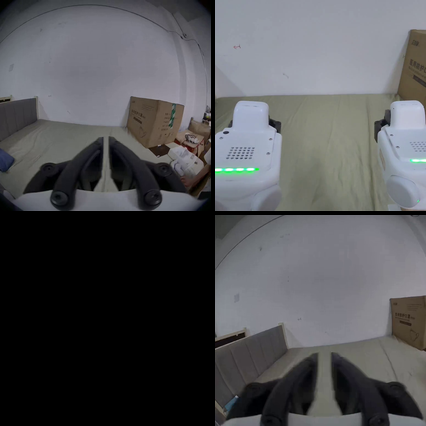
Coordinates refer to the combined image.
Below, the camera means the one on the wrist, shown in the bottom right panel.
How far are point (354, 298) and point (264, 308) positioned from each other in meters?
1.314

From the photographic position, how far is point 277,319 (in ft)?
4.058

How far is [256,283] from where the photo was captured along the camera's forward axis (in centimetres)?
121.0

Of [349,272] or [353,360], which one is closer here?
[353,360]

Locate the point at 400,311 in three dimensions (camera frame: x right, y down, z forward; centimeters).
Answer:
(94.5, -9.7, 79.3)

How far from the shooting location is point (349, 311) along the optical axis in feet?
3.545

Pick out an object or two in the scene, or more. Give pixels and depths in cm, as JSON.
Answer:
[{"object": "wall", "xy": [328, 276], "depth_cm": 104.4}]

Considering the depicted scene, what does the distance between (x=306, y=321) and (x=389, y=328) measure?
3.846ft

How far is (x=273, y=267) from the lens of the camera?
44.59 inches

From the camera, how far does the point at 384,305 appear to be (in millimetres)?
1003

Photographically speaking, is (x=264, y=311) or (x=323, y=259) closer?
(x=323, y=259)

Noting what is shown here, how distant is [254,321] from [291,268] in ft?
3.482

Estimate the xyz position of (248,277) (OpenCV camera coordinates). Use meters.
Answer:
(-1.342, -0.774, 1.215)

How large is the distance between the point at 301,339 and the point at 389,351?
41.91 inches

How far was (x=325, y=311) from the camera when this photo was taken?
3.683 feet

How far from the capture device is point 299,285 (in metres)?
1.115

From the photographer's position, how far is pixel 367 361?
64.4 centimetres
